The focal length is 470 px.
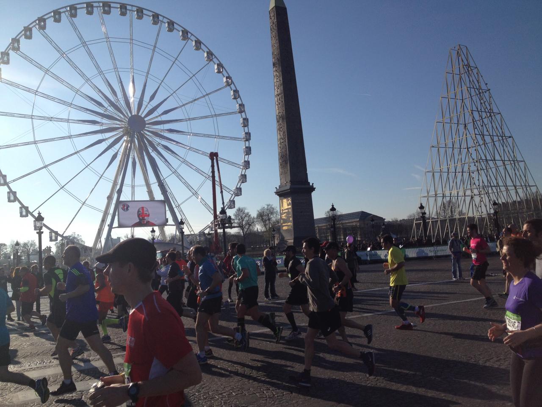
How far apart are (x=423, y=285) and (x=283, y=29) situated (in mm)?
17432

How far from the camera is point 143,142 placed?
32500 millimetres

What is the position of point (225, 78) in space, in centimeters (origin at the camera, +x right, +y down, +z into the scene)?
(-340, -926, 3459)

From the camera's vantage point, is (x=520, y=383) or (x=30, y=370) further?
(x=30, y=370)

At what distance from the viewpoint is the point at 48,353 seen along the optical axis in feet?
27.4

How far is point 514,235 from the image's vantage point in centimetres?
339

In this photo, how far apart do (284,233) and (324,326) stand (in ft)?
80.1

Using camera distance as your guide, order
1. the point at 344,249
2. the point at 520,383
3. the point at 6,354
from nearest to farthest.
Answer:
the point at 520,383
the point at 6,354
the point at 344,249

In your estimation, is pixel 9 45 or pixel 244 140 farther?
pixel 244 140

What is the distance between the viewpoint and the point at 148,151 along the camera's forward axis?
107ft

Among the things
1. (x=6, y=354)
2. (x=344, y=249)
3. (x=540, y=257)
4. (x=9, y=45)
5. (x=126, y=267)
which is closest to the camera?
(x=126, y=267)

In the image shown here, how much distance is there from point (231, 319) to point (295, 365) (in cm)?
465

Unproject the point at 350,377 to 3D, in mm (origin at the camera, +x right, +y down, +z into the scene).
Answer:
(928, 2032, 5465)

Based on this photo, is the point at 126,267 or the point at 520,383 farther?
the point at 520,383

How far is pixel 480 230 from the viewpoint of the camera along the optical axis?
4675 cm

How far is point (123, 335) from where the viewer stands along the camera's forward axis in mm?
9906

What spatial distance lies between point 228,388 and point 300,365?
3.96ft

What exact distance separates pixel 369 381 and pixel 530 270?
8.42 feet

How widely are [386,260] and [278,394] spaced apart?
26.9 metres

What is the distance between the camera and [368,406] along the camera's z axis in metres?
4.45

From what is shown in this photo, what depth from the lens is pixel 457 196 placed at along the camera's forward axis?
38438mm

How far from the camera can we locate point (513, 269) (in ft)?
10.6

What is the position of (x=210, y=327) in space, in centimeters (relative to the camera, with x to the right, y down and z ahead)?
(-89, 181, 683)
